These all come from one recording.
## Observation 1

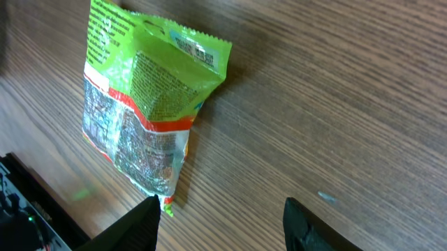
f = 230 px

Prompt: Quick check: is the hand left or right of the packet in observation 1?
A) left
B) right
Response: B

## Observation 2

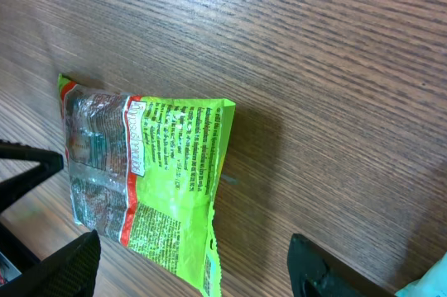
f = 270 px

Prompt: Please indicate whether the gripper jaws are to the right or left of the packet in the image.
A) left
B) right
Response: B

